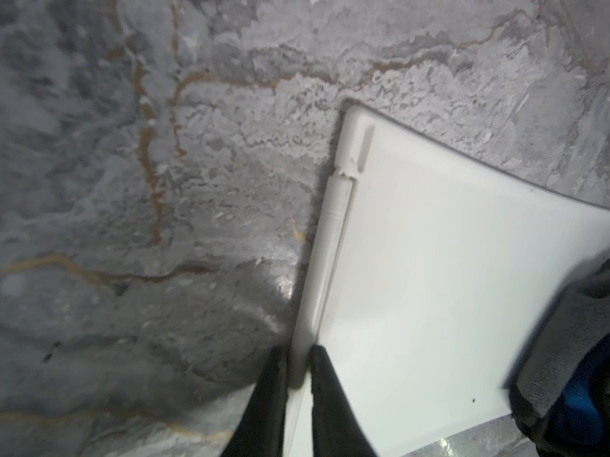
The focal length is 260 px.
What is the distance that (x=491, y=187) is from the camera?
0.355 feet

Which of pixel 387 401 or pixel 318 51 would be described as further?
pixel 387 401

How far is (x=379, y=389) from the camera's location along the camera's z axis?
0.12 m

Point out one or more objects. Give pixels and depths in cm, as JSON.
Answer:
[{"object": "marble table", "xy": [95, 198], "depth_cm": 5.8}]

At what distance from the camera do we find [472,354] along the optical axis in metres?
0.14

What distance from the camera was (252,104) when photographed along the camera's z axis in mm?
66

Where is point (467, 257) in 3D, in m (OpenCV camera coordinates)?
(0.071, 0.012, 0.115)

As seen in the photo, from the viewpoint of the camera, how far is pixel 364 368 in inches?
4.56

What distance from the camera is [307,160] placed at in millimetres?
76

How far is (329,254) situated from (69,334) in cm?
7.4

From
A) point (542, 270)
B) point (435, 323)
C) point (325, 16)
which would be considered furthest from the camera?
point (542, 270)

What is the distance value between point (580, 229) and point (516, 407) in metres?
0.12

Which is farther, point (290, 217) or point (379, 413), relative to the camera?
point (379, 413)

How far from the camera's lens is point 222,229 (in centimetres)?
7.2

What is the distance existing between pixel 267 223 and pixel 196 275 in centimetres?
2.4

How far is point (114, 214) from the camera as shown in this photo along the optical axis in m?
0.06

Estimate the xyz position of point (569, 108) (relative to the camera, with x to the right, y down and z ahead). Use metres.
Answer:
(0.121, -0.051, 0.118)

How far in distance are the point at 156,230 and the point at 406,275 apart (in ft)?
0.30
